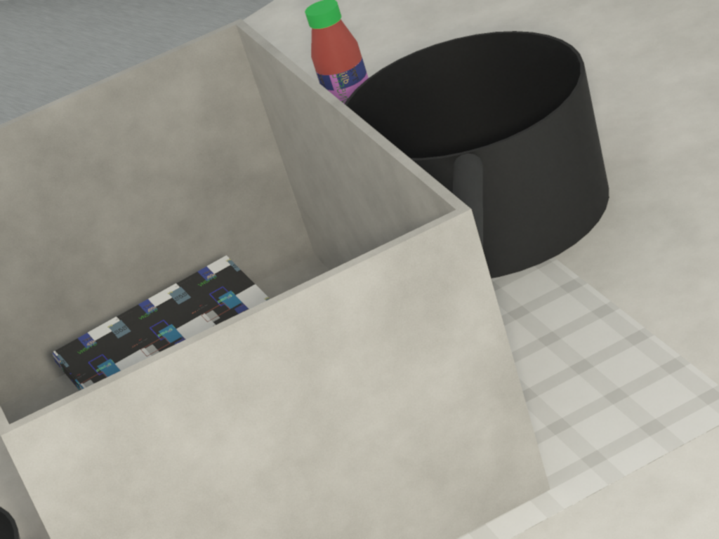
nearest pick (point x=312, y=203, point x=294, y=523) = Point x=294, y=523.
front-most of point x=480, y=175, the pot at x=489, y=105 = Point x=480, y=175.
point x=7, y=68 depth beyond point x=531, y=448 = 3.31 m.
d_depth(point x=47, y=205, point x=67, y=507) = 0.35 m.
